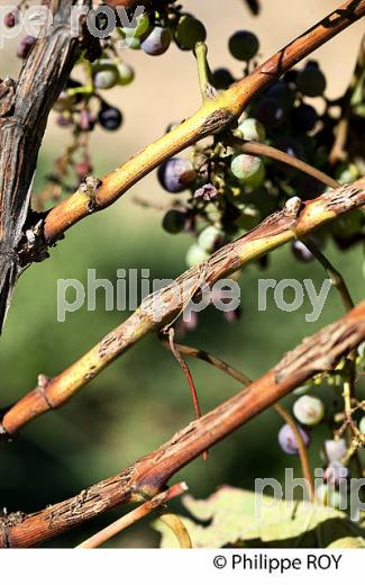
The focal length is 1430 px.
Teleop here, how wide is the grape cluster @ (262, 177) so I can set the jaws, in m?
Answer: 0.085 meters
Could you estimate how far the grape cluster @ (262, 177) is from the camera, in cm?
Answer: 54.5 centimeters
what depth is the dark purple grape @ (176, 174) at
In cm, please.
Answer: 54.1 centimeters
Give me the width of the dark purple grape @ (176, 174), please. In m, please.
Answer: 0.013 meters
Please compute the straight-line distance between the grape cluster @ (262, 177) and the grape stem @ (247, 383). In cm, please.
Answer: 9.7 centimeters
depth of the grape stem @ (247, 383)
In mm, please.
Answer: 483 millimeters
